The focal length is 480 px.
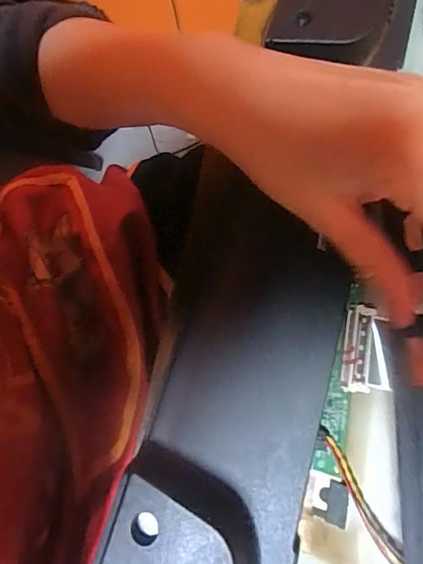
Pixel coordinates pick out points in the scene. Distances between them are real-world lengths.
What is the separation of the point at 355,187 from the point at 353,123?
0.074 feet

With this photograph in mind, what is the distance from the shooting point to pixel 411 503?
193 mm

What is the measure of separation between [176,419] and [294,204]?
0.113 metres

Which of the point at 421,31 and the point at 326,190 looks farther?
the point at 421,31

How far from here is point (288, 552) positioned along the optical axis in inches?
8.94

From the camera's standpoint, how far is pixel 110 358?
41.6 centimetres

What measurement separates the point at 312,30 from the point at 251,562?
0.794 feet

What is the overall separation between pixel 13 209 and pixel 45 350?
13.5 cm

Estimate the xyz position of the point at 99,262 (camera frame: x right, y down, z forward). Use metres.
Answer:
(-0.090, -0.022, 0.384)

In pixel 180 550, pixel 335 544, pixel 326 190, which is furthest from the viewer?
pixel 335 544

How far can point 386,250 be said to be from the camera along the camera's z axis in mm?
177

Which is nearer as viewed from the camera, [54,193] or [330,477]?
[330,477]

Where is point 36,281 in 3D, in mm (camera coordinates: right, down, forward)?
(-142, -7, 390)

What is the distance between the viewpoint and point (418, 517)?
0.192m

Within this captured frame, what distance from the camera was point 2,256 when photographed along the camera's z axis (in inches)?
16.67

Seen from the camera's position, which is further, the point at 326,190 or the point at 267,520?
the point at 267,520

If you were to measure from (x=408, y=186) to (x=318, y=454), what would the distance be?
0.442ft

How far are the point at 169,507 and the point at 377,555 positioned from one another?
0.087 meters

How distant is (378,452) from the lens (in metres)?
0.232

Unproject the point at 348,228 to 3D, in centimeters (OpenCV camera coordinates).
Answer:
(5.0, -2.3, 17.7)

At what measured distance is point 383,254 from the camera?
177mm

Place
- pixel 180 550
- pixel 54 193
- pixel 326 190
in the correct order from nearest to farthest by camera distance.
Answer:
pixel 326 190 → pixel 180 550 → pixel 54 193

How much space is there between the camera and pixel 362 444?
0.232m
